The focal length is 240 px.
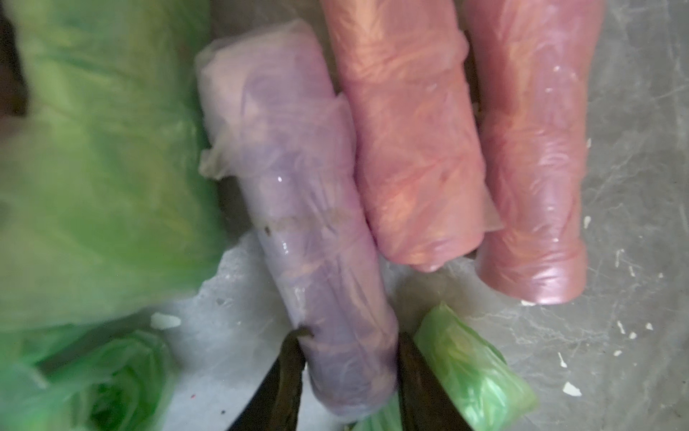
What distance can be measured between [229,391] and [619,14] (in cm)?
22.9

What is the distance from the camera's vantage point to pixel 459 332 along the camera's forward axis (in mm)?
89

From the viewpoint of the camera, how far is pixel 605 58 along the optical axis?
10.9 cm

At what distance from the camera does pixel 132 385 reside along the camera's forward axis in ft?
0.28

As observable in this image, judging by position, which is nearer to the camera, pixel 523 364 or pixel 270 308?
pixel 270 308

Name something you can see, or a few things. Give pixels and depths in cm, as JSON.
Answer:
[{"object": "purple roll", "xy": [298, 209], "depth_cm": 6.4}]

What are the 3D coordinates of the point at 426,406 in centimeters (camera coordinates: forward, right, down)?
(6.2, 2.1, 4.7)

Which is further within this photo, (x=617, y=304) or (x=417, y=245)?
(x=617, y=304)

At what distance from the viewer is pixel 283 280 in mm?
71

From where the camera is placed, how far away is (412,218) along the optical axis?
0.07 m

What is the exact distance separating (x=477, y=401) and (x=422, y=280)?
4.3 cm

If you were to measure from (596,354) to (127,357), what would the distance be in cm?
23.0

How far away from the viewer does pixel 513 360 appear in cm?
12.9

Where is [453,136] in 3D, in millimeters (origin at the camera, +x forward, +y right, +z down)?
(68, 30, -19)

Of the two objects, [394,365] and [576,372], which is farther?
[576,372]

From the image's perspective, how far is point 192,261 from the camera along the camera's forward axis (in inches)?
2.57

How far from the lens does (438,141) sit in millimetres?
68

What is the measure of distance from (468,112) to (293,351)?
0.289 ft
